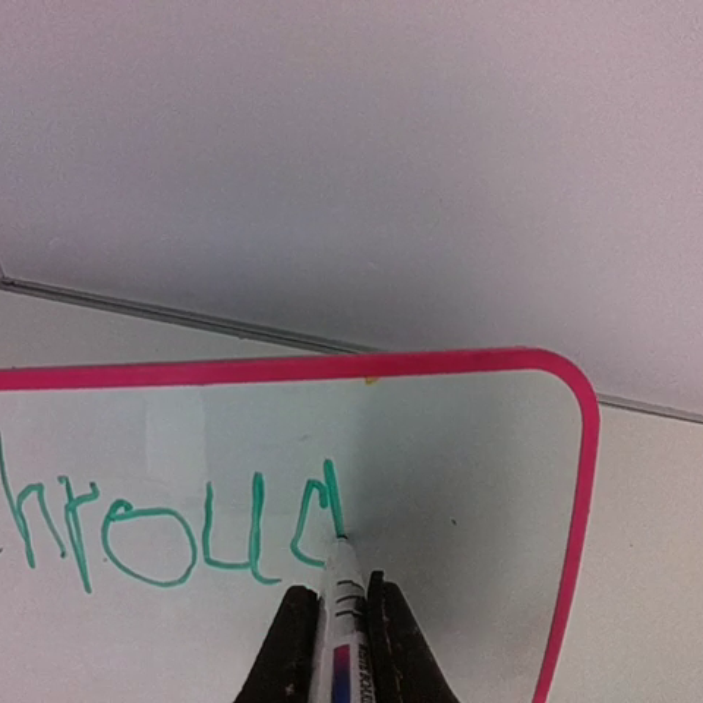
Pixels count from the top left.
Q: Robot, how far are your fingertips from the whiteboard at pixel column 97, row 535? In cm, please. Round it.
A: 8 centimetres
Q: Estimate the distance between the camera and the marker. In cm, please. Round it.
A: 6 centimetres
